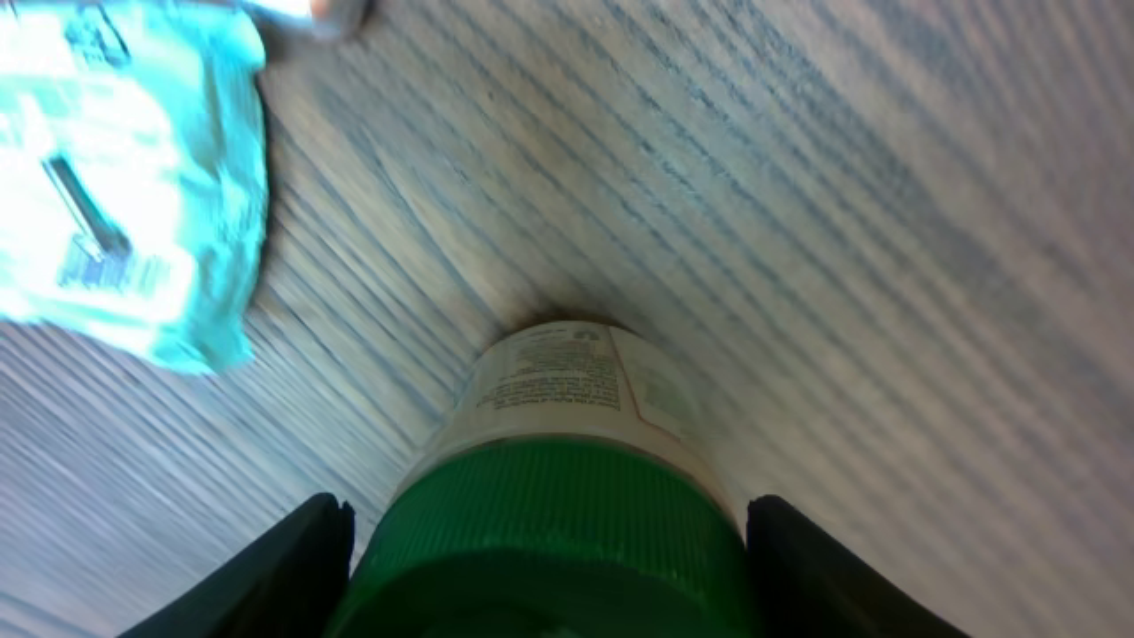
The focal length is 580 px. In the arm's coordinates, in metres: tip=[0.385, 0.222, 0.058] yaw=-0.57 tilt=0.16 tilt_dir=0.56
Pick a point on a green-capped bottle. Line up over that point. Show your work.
Green-capped bottle: at (551, 399)
Going straight down, the gripper lands at: (547, 378)
Offset right in the image ≈ -0.001 m
Offset up in the image ≈ 0.020 m (measured parallel to the ground, though from here the point appears below the landing spot)
Image right, in the arm's axes = (cos(yaw), sin(yaw)) = (cos(-0.57), sin(-0.57)) = (0.842, -0.540)
Image up, in the arm's axes = (-sin(yaw), cos(yaw)) = (0.540, 0.842)
Move = offset right × image right + offset up × image up = -0.001 × (0.842, -0.540) + 0.020 × (0.540, 0.842) = (0.010, 0.017) m
Goal = tip + move = (0.385, 0.222) + (0.010, 0.017) = (0.395, 0.239) m
Length of the move = √(0.010² + 0.017²) = 0.01972 m
Lined up before moving (within 0.02 m)? 0.01972 < 0.02, so yes
